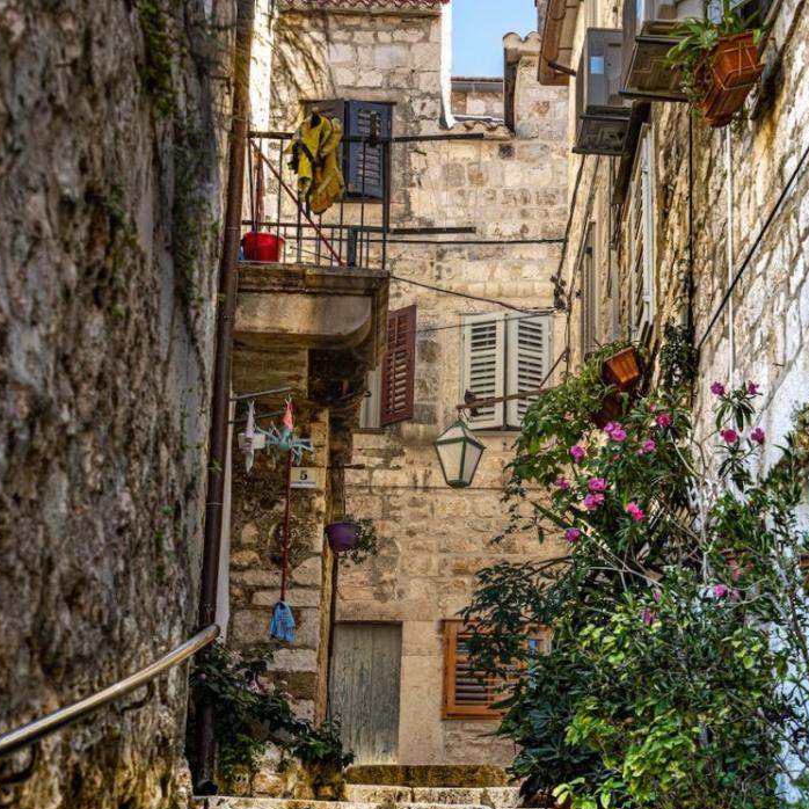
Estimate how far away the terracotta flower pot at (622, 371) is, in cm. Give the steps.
Edges: (605, 379), (640, 362)
Real span ≈ 21.7 cm
Apparent span = sqrt((640 - 605)^2 + (379 - 362)^2) = 39 px
Focal length ≈ 1670 px
Distance = focal length * real span / apparent span = 1670 * 21.7 / 39 = 929.2 cm
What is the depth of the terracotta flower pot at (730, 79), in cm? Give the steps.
Edges: (753, 32), (703, 117)
Real span ≈ 40.7 cm
Apparent span = sqrt((753 - 703)^2 + (117 - 32)^2) = 99 px
Distance = focal length * real span / apparent span = 1670 * 40.7 / 99 = 686.6 cm
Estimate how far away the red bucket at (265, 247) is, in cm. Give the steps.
Edges: (241, 244), (284, 244)
Real span ≈ 27.4 cm
Apparent span = 284 - 241 = 43 px
Distance = focal length * real span / apparent span = 1670 * 27.4 / 43 = 1064.1 cm
